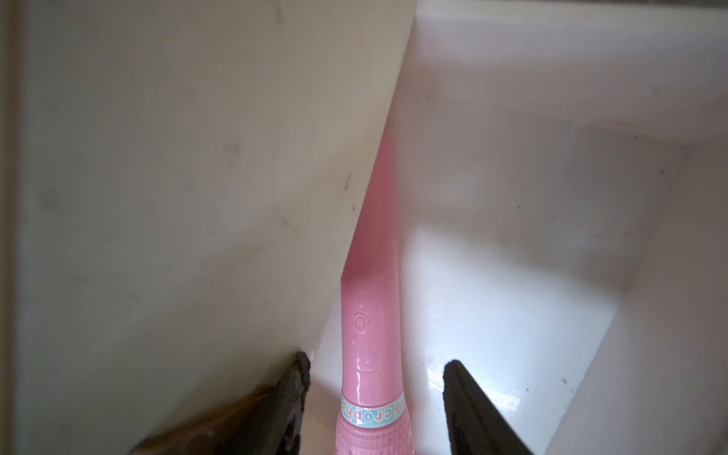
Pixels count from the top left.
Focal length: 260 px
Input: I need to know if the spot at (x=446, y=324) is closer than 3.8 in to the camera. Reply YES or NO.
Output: NO.
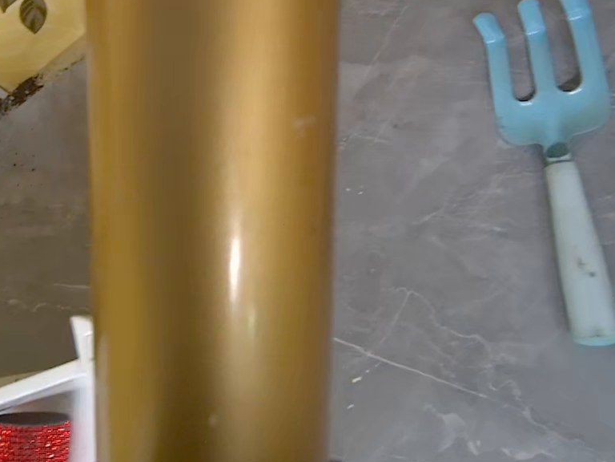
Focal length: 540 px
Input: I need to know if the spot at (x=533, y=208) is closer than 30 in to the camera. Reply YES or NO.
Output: YES.
